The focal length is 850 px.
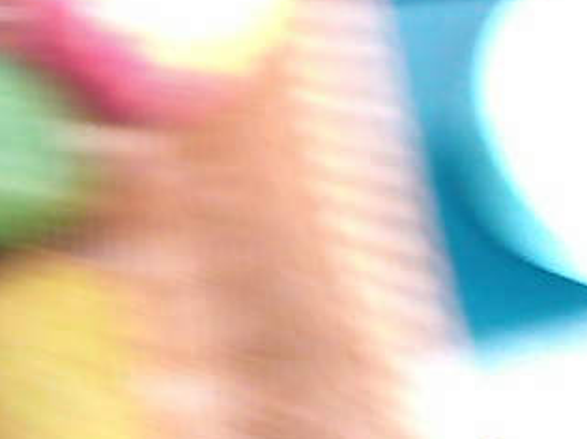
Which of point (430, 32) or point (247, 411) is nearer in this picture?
point (247, 411)

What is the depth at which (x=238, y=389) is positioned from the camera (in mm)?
259

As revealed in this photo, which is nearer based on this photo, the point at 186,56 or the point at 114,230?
the point at 186,56

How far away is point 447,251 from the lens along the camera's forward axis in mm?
309

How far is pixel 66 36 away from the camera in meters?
0.233

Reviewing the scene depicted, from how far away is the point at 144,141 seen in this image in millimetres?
266

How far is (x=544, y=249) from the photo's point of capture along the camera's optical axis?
316 millimetres

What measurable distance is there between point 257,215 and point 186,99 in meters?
0.043

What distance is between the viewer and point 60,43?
235mm

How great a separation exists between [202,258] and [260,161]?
36mm

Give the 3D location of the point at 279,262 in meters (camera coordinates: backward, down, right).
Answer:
(-0.259, 0.013, -0.004)

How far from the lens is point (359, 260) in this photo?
24.1 centimetres

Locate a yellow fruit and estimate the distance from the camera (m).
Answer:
(38, 365), 0.210 m

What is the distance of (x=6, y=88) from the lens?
22.6 cm

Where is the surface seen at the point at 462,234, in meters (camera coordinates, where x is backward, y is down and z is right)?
(-0.313, 0.006, 0.062)

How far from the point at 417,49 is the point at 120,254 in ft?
0.488

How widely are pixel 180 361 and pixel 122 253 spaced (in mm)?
38

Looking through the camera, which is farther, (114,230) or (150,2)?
(114,230)
